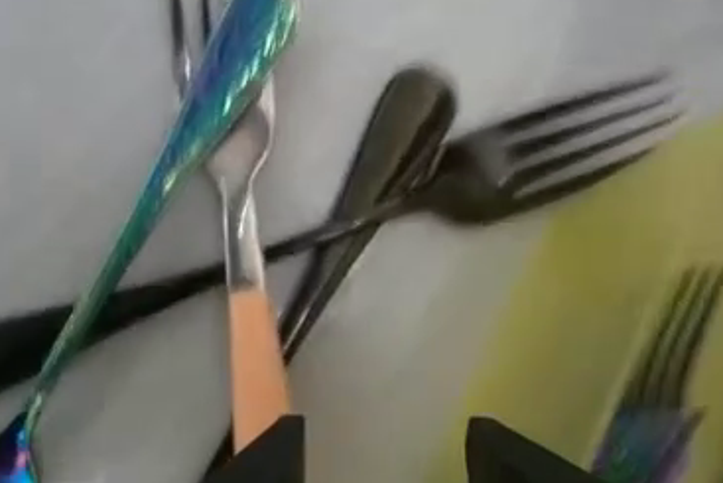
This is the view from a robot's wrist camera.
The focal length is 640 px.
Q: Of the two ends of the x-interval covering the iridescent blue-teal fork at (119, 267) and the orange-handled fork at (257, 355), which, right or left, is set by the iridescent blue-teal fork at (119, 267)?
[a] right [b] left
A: b
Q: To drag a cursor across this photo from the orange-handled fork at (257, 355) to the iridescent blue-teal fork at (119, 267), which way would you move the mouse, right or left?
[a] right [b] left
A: b
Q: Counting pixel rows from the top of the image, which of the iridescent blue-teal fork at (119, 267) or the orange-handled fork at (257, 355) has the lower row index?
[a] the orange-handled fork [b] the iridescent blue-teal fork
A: b
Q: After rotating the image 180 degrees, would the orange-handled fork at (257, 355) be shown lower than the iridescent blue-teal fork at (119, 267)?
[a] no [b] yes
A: a
